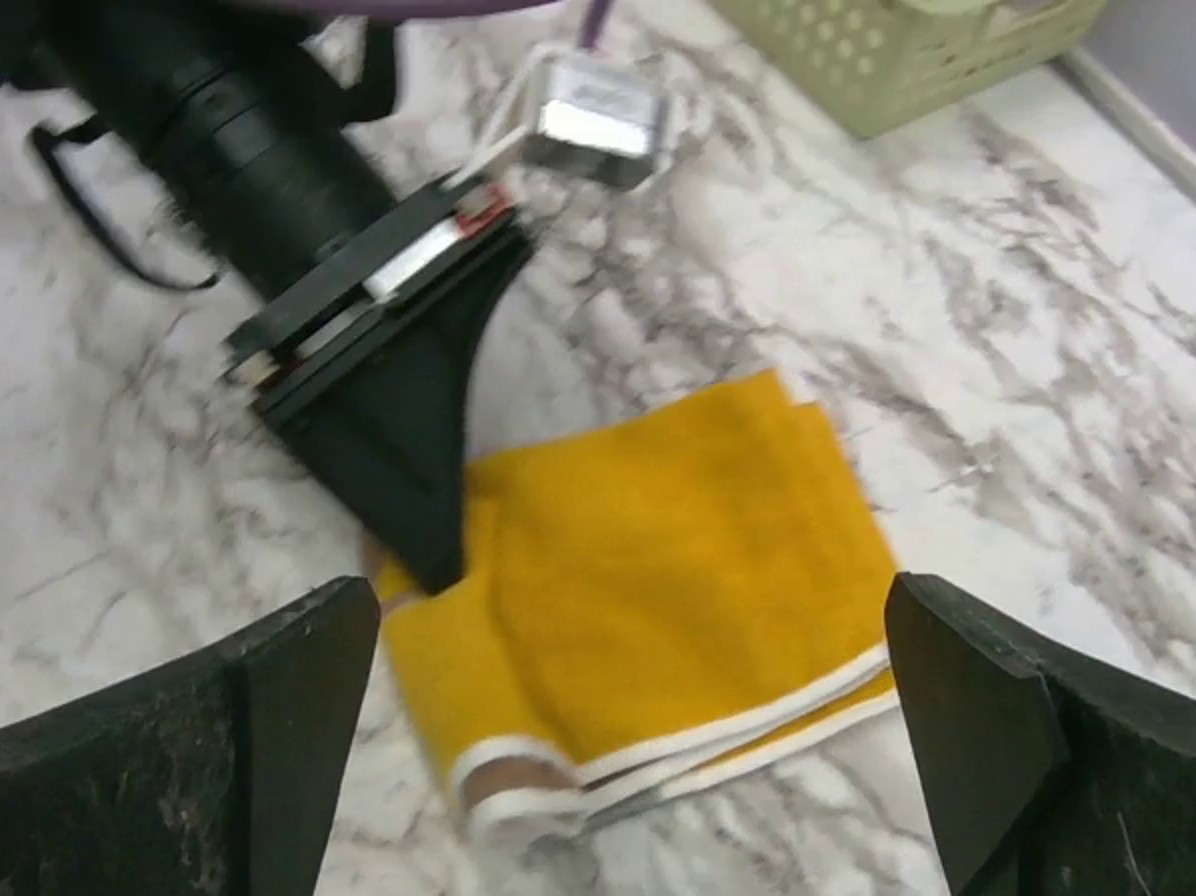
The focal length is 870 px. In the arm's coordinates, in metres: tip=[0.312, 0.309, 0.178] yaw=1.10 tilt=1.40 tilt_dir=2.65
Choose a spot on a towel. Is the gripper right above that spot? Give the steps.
Towel: at (645, 651)
Spot straight below the gripper: (578, 778)
Error right in the picture ≈ 0.022 m
Error up in the picture ≈ 0.044 m
Picture right, in the arm's axes = (cos(yaw), sin(yaw)) = (cos(1.10), sin(1.10)) = (0.454, 0.891)
Picture up, in the arm's axes = (-sin(yaw), cos(yaw)) = (-0.891, 0.454)
Move = error right * picture right + error up * picture up = 0.022 * (0.454, 0.891) + 0.044 * (-0.891, 0.454) = (-0.029, 0.040) m
Goal = tip + move = (0.312, 0.309) + (-0.029, 0.040) = (0.283, 0.349) m
Length of the move = sqrt((-0.029)^2 + 0.040^2) = 0.049 m
Lined up (within 0.02 m)? 0.049 >= 0.02, so no
